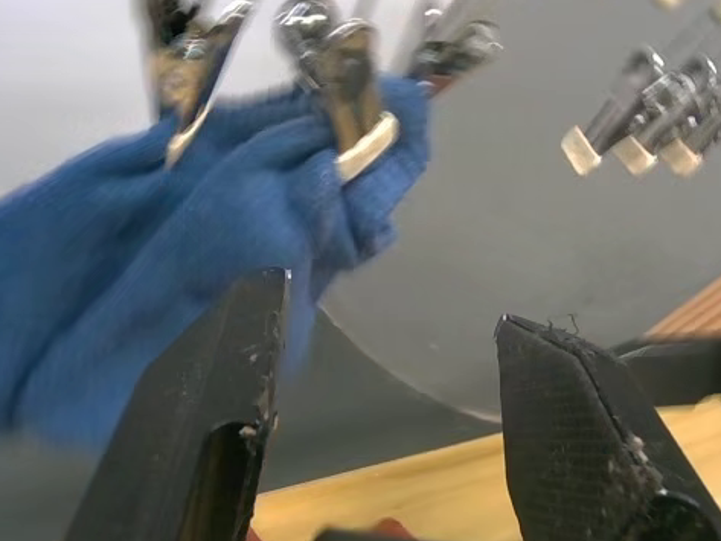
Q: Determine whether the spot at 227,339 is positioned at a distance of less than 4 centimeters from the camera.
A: No.
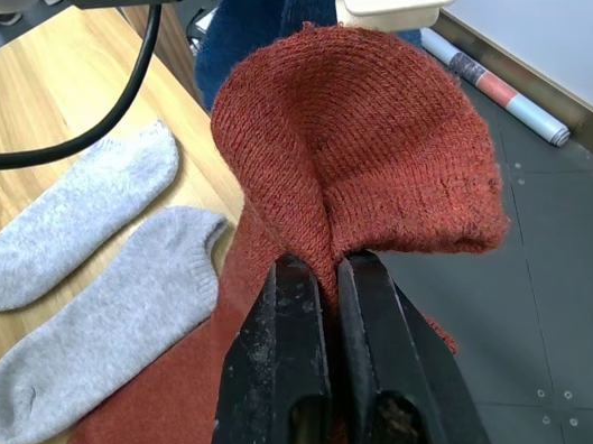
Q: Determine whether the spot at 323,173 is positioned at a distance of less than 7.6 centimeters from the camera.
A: No.
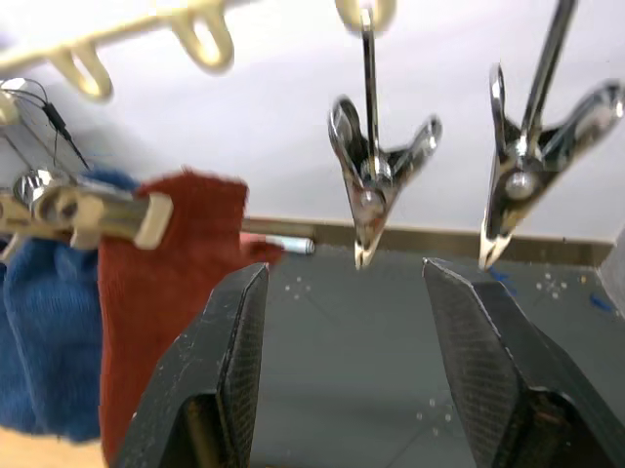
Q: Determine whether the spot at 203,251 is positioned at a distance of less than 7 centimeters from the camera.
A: No.
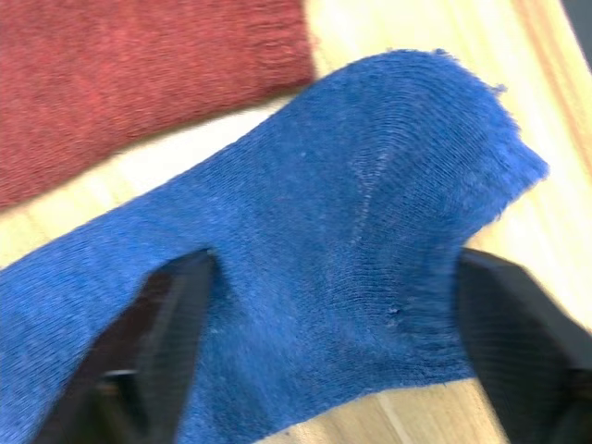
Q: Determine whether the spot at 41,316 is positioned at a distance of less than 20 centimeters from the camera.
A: Yes.
